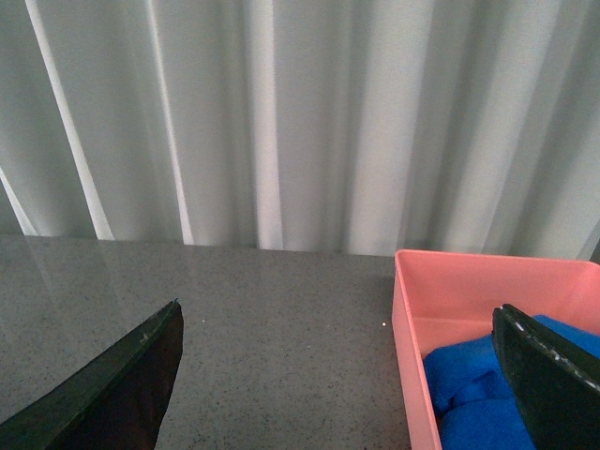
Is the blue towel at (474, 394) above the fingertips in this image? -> Nope
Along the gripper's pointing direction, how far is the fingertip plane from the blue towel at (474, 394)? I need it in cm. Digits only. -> 14.2
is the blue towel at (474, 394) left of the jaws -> Nope
